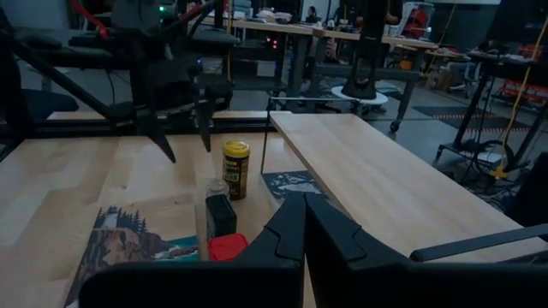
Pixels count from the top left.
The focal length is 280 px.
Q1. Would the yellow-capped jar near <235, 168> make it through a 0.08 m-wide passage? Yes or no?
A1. Yes

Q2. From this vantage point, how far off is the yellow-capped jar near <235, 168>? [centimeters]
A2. It's about 51.1 cm away.

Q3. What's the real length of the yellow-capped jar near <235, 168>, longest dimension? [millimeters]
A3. Around 116 mm long.

